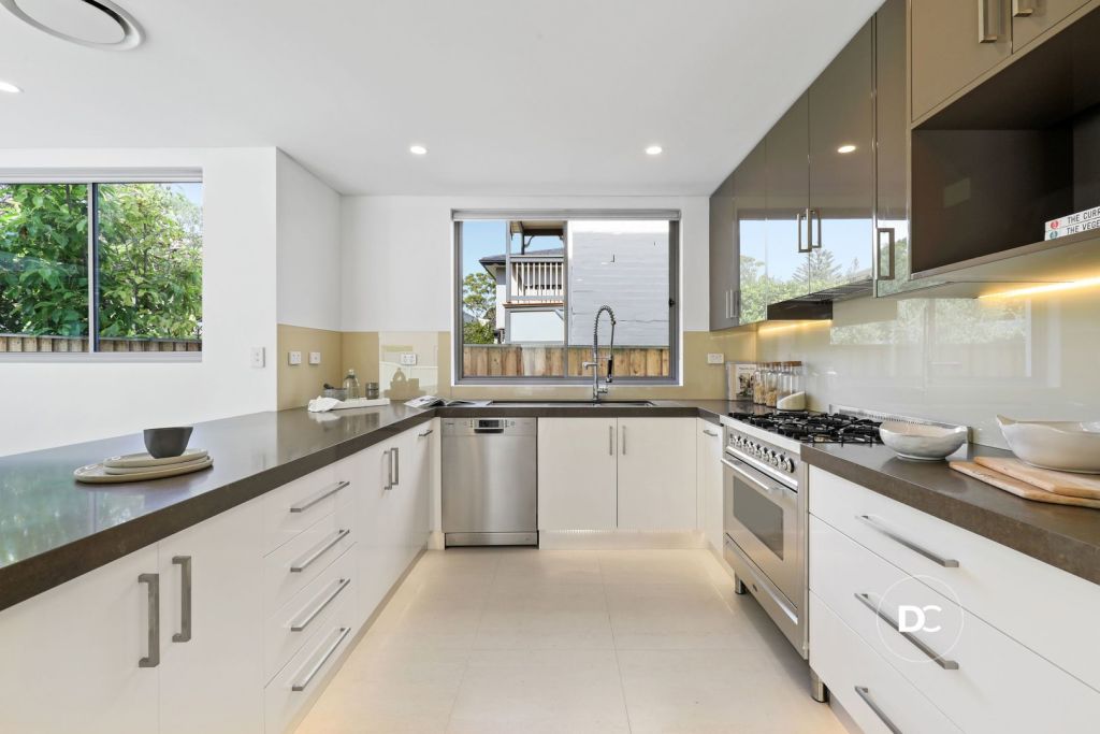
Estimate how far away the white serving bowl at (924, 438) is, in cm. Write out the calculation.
Opposite edges: (879, 433), (968, 441)
Real size ≈ 25.3 cm
Size in the image = √((968 - 879)² + (441 - 433)²) = 89 px
Focal length ≈ 480 px
Depth = focal length · real size / size in the image = 480 · 25.3 / 89 = 136.4 cm
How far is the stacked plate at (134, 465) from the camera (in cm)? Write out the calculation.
Opposite edges: (73, 475), (212, 459)
Real size ≈ 34.9 cm
Size in the image = √((212 - 73)² + (475 - 459)²) = 140 px
Depth = focal length · real size / size in the image = 480 · 34.9 / 140 = 119.7 cm
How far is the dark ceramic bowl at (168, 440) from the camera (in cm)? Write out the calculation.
Opposite edges: (143, 436), (192, 433)
Real size ≈ 13.1 cm
Size in the image = √((192 - 143)² + (436 - 433)²) = 49 px
Depth = focal length · real size / size in the image = 480 · 13.1 / 49 = 128.3 cm
